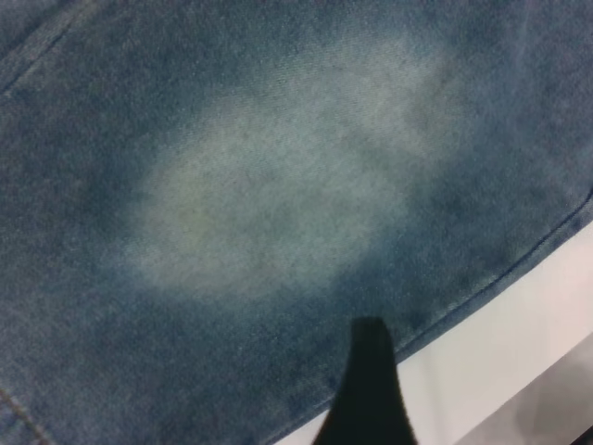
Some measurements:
The picture puts the spot at 475,347 at a depth of 0.264 metres.
The distance separating the spot at 435,415 and the spot at 473,310 is roughly 0.052 metres.
Between the spot at 533,331 and the spot at 531,378, the distance is 0.022 metres.
Seen from the camera, the spot at 435,415 lies at a depth of 0.262 metres.
The spot at 473,310 sits 0.261 metres from the camera.
